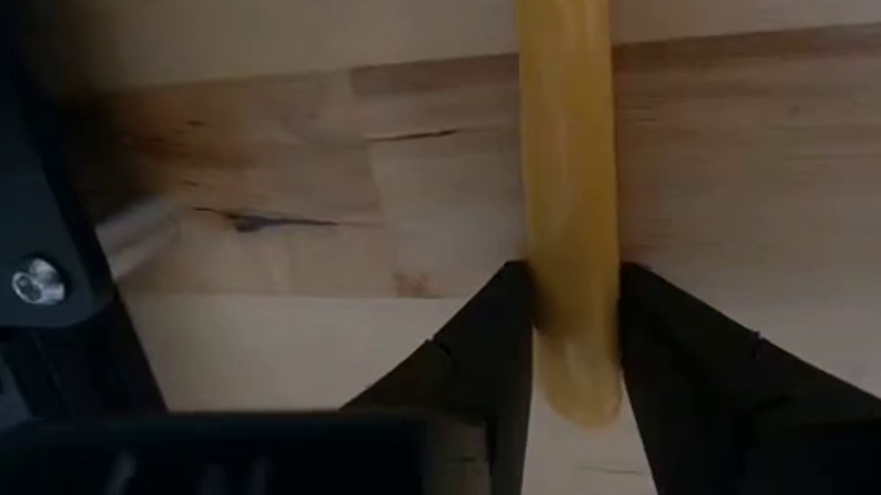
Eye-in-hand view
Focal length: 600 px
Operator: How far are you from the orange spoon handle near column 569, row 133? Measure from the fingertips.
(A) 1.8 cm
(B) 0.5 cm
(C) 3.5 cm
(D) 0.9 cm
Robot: C
